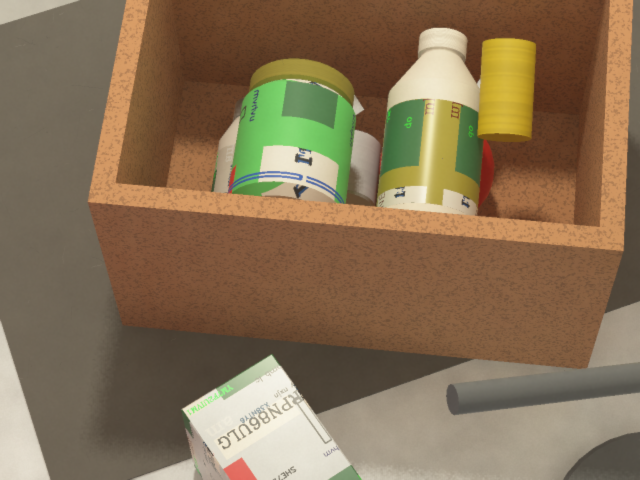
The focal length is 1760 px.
Question: Depth reading at the cylinder at pixel <506, 90>?
1. 104 cm
2. 176 cm
Answer: 1

Question: I'd like to know how much farther the bottle at pixel <433, 132> is than the point at <602, 369> from where the camera is.
1. 5 cm
2. 12 cm
3. 3 cm
4. 25 cm
Answer: 4

Question: Could you tell me how far apart the bottle at pixel <433, 132> and the jar at pixel <295, 133> really are?
1. 4 cm
2. 3 cm
3. 6 cm
4. 8 cm
Answer: 4

Question: What is the distance between the point at <424, 306> and the cylinder at pixel <506, 90>, measured point to point?
1. 26 cm
2. 14 cm
3. 7 cm
Answer: 2

Question: Where along the depth axis is the jar at pixel <295, 133>, counting from the camera?
1. 48 cm
2. 22 cm
3. 104 cm
Answer: 3

Question: Let me know whether the point at <271, 52> is farther from the camera than 58 cm.
1. Yes
2. No
Answer: 1

Question: The point at <385, 345> to the point at <458, 144>, how far?
1. 29 cm
2. 8 cm
3. 15 cm
Answer: 3

